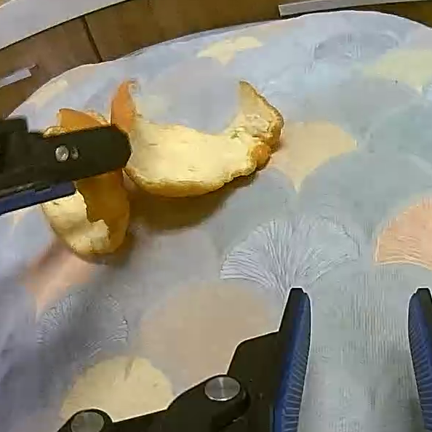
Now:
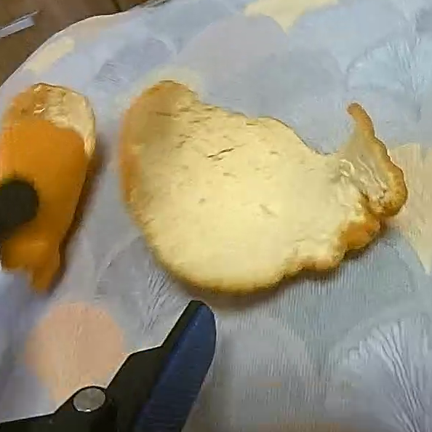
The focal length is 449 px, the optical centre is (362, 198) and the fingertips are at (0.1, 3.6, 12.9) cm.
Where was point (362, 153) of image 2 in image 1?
[251, 109]
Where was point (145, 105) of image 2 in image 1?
[122, 113]
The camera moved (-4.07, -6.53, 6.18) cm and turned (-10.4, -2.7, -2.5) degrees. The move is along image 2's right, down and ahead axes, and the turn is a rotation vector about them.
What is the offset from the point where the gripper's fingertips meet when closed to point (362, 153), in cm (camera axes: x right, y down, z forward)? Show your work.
In image 1: (251, 109)
Lens distortion: small
Without the rotation = (251, 109) rotated by (10.4, 2.7, 2.5) degrees = (274, 17)
Shift in y = 17 - 153 = -136 px
Pixels from centre = 17 - 198 = -181 px
Depth = (focal length * move down - pixels from centre * move ahead) / shift = (449 * (-6.53) - (-181) * 6.18) / (-136) = (-2931.97 - (-1118.58)) / (-136) = -1813.39 / (-136) = 13.3 cm
Right of the camera = (x - centre x) * depth / focal length = (362 - 362) * 13.3 / 449 = 0.0 cm
Down from the camera = (y - centre y) * depth / focal length = (153 - 198) * 13.3 / 449 = -1.3 cm
Offset = (right, down, depth) - fingertips = (0.0, -1.3, 13.3) - (0.1, 3.6, 12.9) = (-0.1, -4.9, 0.4) cm
Is that point where the fingertips would close? no
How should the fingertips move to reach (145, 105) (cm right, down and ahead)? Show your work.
In image 1: (122, 113)
Lens distortion: too large to triangulate
Depth by eye ~ 13.3 cm
Right of the camera ~ -7.1 cm
Down from the camera ~ -3.1 cm
Offset = (right, down, depth) - fingertips = (-7.1, -3.1, 13.3) - (0.1, 3.6, 12.9) = (-7.2, -6.7, 0.4) cm
Is that point where the fingertips would close? no
